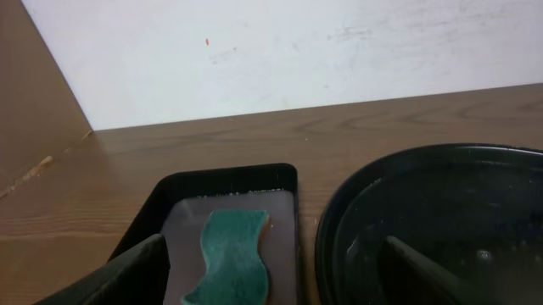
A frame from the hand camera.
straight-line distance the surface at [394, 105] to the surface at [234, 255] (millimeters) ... 449
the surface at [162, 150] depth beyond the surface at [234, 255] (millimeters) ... 280
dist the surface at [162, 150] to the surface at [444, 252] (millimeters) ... 487
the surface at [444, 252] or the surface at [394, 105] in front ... surface at [444, 252]
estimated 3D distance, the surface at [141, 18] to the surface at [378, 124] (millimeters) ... 495
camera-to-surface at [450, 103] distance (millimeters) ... 524
